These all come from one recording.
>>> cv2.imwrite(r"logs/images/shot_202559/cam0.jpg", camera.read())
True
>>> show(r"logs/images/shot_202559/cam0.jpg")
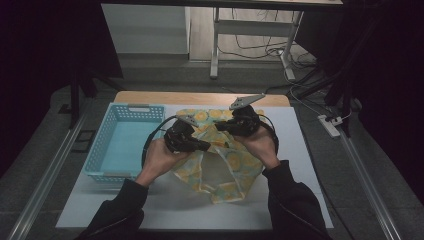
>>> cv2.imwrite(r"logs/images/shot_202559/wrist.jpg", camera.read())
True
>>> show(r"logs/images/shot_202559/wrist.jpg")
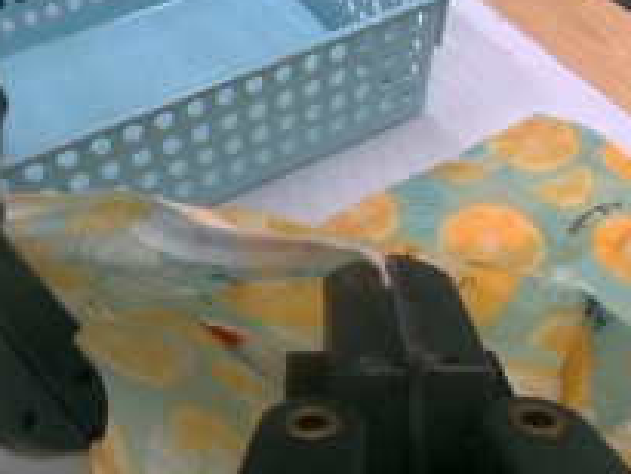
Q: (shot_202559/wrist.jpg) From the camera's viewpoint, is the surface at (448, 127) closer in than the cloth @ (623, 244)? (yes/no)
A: No
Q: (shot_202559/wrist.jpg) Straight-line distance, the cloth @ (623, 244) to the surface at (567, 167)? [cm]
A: 5.5 cm
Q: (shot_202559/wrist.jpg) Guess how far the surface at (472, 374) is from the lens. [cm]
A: 8.1 cm
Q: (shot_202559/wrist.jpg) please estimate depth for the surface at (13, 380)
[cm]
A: 12.5 cm
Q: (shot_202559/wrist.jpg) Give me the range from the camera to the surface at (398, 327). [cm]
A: 9.2 cm
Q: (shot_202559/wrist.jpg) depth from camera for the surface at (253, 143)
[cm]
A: 33.6 cm
